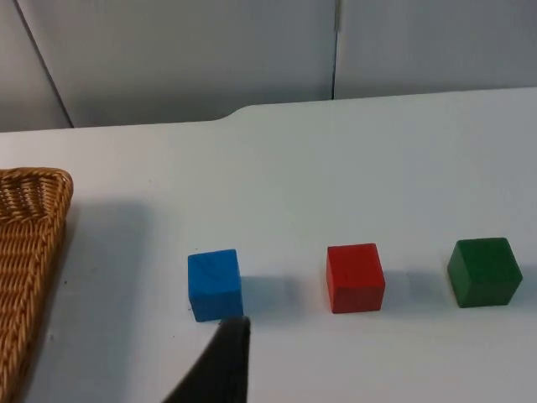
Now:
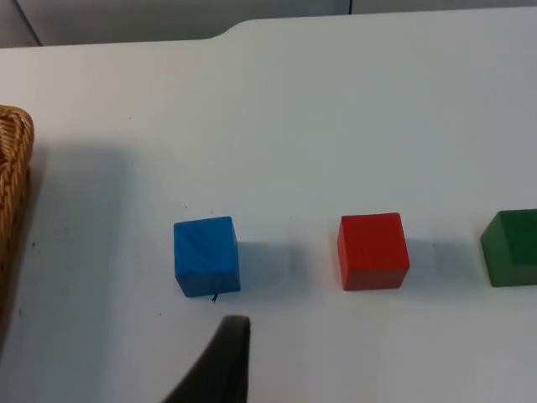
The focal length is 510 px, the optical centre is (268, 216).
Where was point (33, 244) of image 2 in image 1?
[65, 282]
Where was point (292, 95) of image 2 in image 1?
[286, 160]
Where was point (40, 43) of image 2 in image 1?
[72, 125]
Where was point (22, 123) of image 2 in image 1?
[63, 180]
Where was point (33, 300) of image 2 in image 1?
[65, 327]
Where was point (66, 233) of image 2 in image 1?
[94, 272]
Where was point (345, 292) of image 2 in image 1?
[333, 315]
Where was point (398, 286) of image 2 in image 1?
[379, 308]
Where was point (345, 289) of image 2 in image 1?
[333, 312]
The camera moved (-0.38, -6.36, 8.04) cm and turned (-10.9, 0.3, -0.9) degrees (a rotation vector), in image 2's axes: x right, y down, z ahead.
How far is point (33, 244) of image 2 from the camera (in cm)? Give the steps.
Same point in image 1: (65, 282)
Lens distortion: small
With the camera's turn undone = (65, 282) rotated by (10.9, -0.3, 0.9) degrees = (63, 181)
Parallax in y = 181 - 244 = -63 px
Pixels from centre = 181 - 216 = -35 px
Depth = (focal length * move down - pixels from centre * move ahead) / parallax = (510 * (-6.36) - (-35) * 8.04) / (-63) = (-3243.6 - (-281.4)) / (-63) = -2962.2 / (-63) = 47.0 cm
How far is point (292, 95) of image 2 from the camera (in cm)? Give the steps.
Same point in image 1: (286, 160)
Lens distortion: small
With the camera's turn undone = (286, 160) rotated by (10.9, -0.3, 0.9) degrees = (286, 59)
Parallax in y = 59 - 95 = -36 px
Pixels from centre = 59 - 216 = -157 px
Depth = (focal length * move down - pixels from centre * move ahead) / parallax = (510 * (-6.36) - (-157) * 8.04) / (-36) = (-3243.6 - (-1262.28)) / (-36) = -1981.32 / (-36) = 55.0 cm
